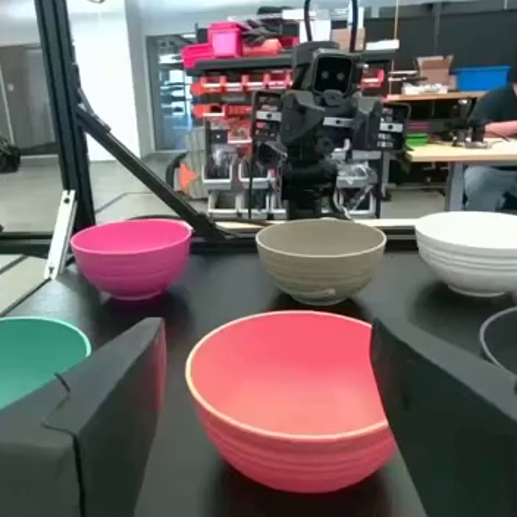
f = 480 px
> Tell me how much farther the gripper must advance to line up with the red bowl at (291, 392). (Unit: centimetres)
approximately 20.5 centimetres
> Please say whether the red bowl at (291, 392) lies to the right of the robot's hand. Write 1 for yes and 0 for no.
1
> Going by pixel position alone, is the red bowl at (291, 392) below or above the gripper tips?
below
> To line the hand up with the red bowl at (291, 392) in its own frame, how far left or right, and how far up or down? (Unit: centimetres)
right: 4.3 centimetres and down: 16.8 centimetres
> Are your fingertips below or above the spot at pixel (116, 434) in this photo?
above
